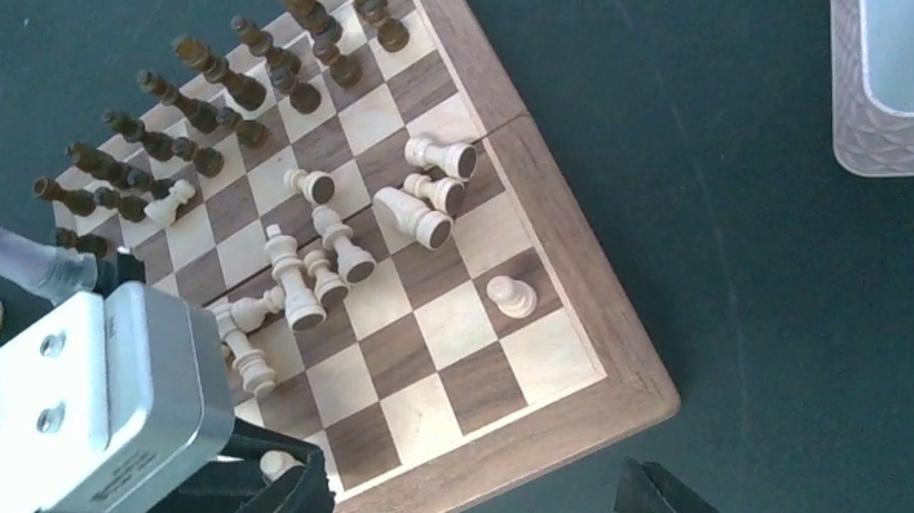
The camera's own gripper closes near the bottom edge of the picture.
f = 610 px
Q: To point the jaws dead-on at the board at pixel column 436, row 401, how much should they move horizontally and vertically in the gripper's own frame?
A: left: 0.014 meters, down: 0.085 meters
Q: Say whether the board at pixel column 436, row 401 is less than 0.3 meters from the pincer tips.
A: yep
